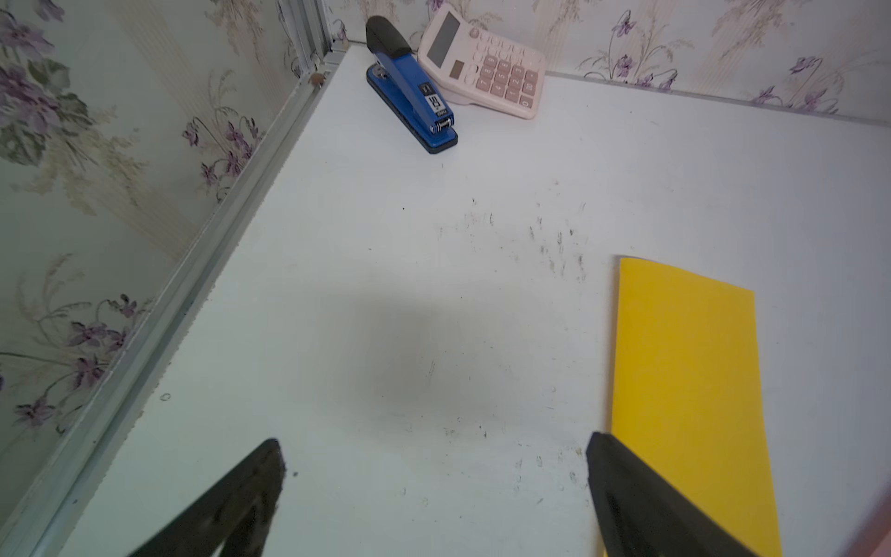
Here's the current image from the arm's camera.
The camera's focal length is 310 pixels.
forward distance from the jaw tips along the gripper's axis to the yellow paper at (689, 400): 9.6 cm
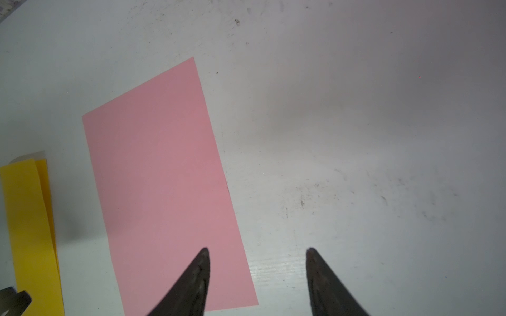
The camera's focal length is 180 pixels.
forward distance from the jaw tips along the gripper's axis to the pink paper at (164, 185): 13.7 cm
